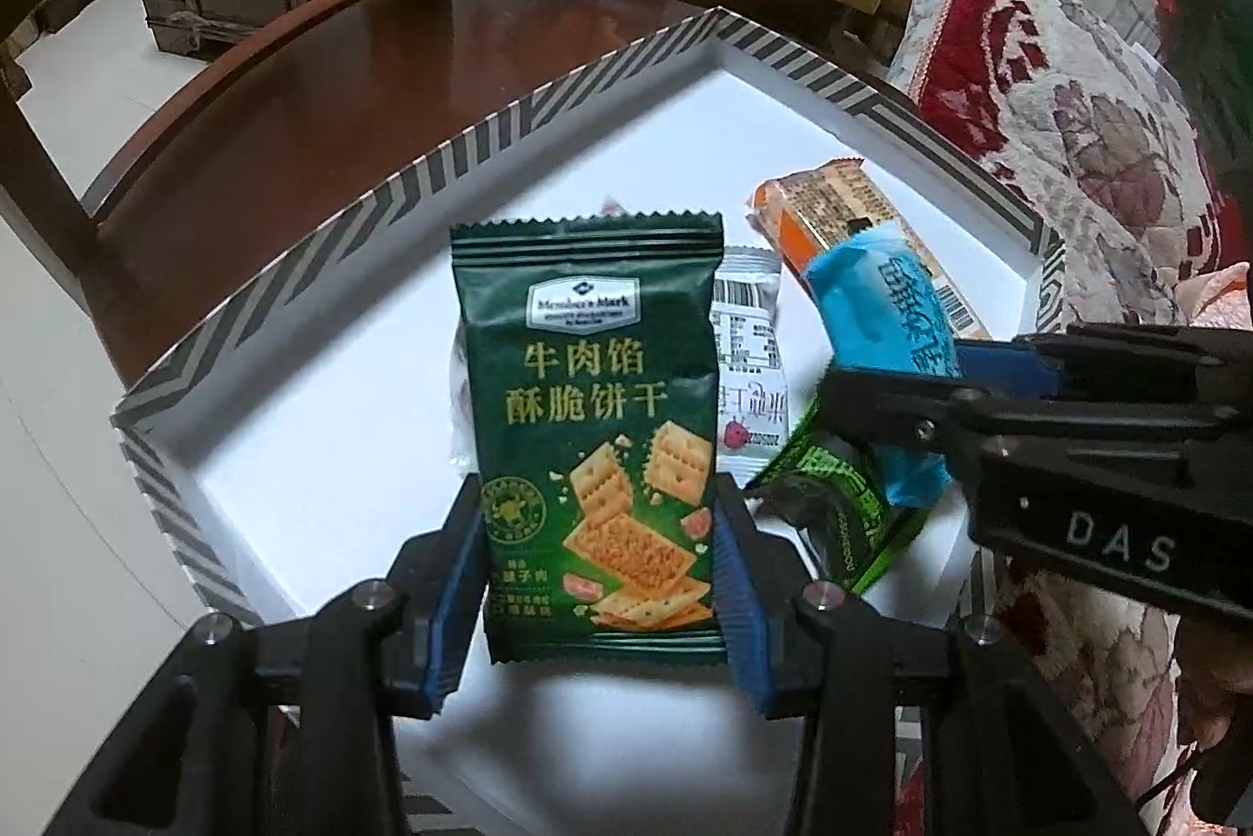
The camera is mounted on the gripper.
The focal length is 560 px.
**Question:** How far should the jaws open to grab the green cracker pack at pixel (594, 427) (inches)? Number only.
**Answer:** 1.8

